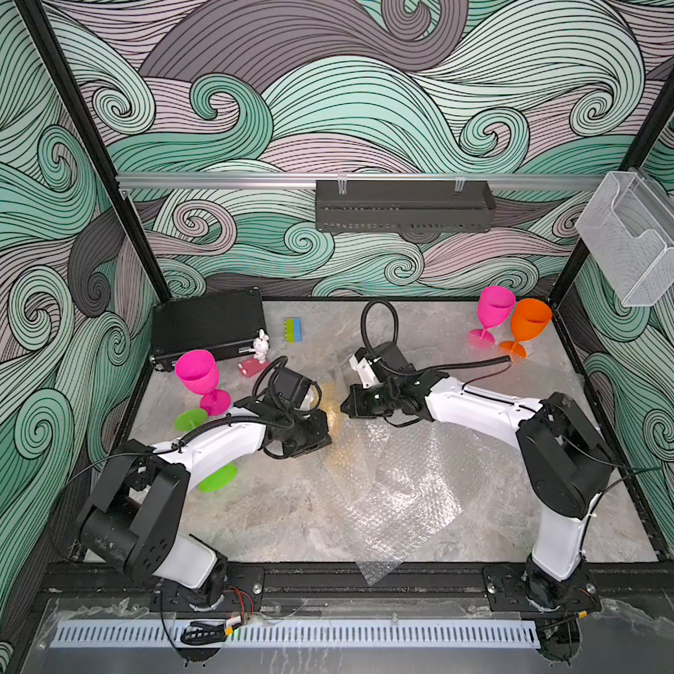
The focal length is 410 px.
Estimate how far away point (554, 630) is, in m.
0.745
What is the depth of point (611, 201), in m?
0.875
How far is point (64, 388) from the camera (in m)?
0.830
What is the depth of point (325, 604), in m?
0.734
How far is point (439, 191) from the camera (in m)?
0.972
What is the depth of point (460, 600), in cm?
73.8
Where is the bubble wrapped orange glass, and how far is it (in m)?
(530, 318), 0.979 m
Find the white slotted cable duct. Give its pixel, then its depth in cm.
(510, 632), 71.0 cm
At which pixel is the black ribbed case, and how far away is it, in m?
(227, 321), 1.197 m
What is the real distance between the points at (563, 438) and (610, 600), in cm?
42.1
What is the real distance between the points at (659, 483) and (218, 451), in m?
0.925
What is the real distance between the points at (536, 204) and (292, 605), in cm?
104.3
